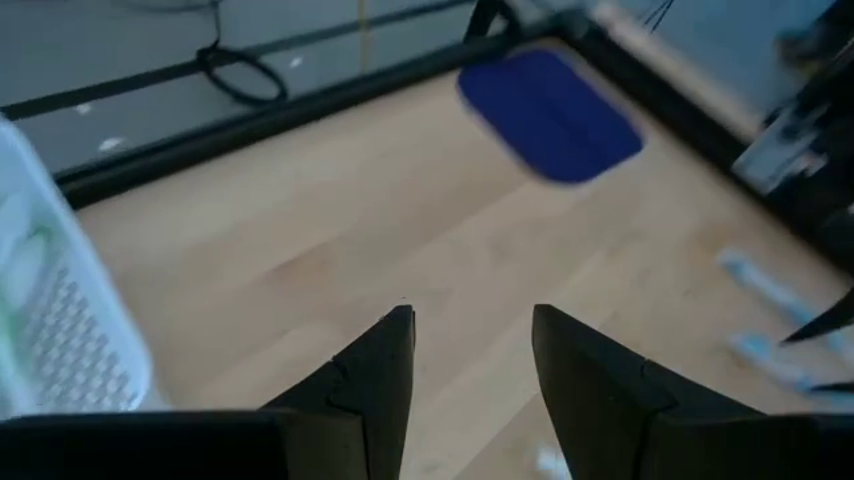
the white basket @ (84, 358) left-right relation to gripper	left
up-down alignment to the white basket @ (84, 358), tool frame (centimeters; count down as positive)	9.3
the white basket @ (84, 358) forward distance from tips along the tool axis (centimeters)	11.6
